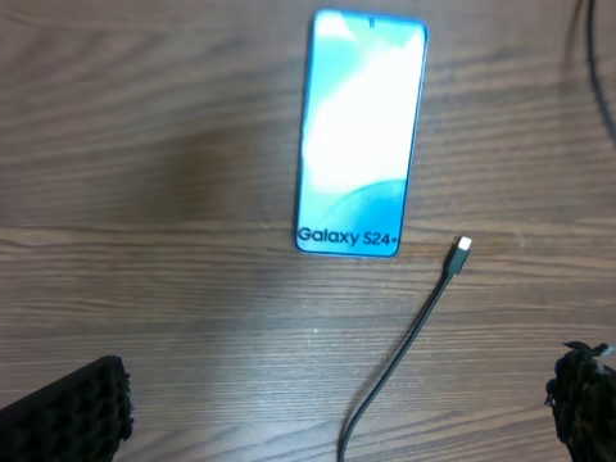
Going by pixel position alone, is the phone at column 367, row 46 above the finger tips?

Yep.

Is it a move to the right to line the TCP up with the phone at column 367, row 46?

Yep.

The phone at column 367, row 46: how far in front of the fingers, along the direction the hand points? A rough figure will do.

219mm.

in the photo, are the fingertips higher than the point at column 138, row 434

Yep.

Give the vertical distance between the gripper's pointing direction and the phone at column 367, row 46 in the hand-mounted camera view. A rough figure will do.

61mm up.

